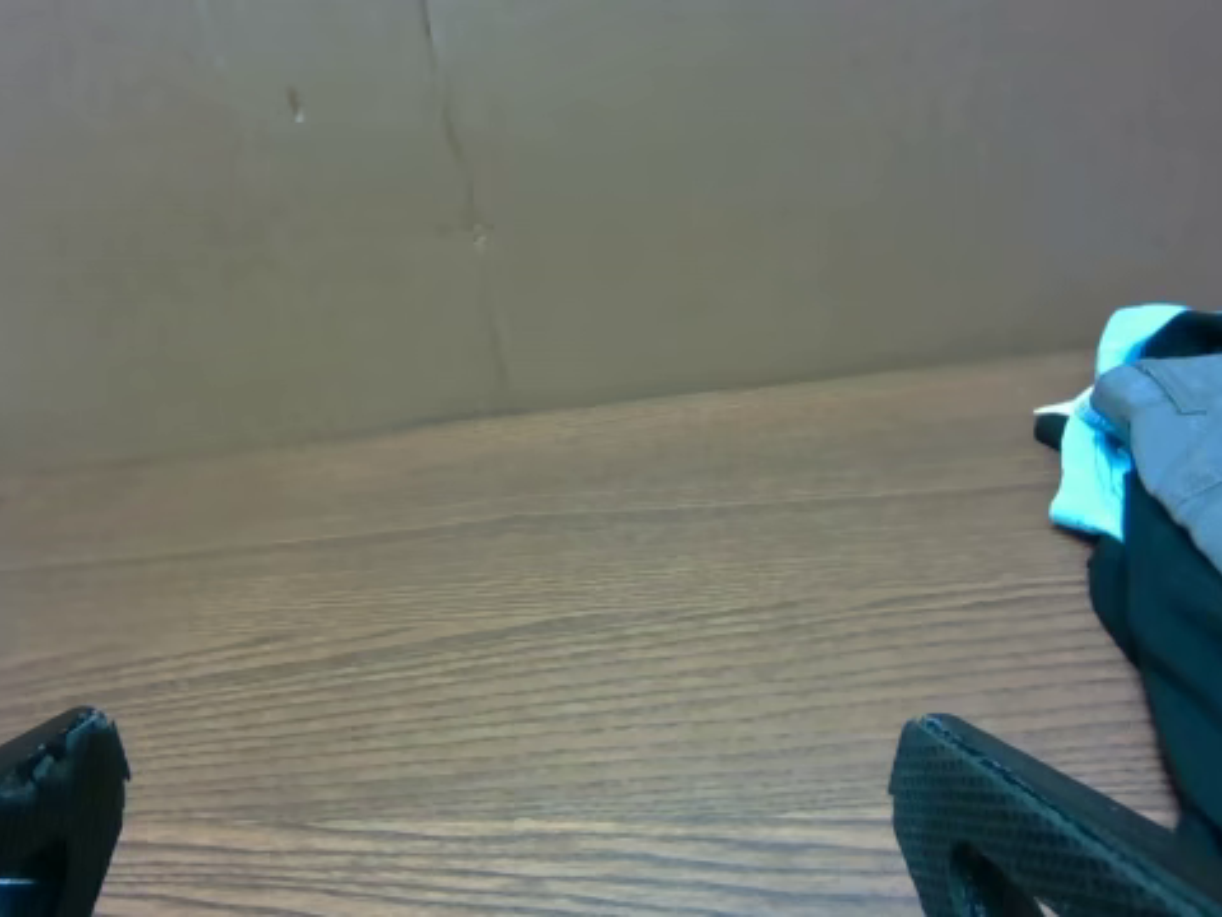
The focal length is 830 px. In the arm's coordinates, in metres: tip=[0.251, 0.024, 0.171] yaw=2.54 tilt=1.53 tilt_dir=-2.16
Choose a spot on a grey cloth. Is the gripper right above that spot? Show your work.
Grey cloth: at (1218, 419)
Going straight down, the gripper lands: below the image
Gap right in the image ~ 0.302 m
Gap up in the image ~ 0.273 m
Image right, in the arm's axes = (cos(yaw), sin(yaw)) = (cos(2.54), sin(2.54)) = (-0.824, 0.566)
Image up, in the arm's axes = (-sin(yaw), cos(yaw)) = (-0.566, -0.824)
Move = gap right * image right + gap up * image up = 0.302 * (-0.824, 0.566) + 0.273 * (-0.566, -0.824) = (-0.403, -0.054) m
Goal = tip + move = (0.251, 0.024) + (-0.403, -0.054) = (-0.152, -0.030) m
Distance to move = sqrt((-0.403)**2 + (-0.054)**2) = 0.407 m
Lined up (within 0.02 m)? 0.407 >= 0.02, so no
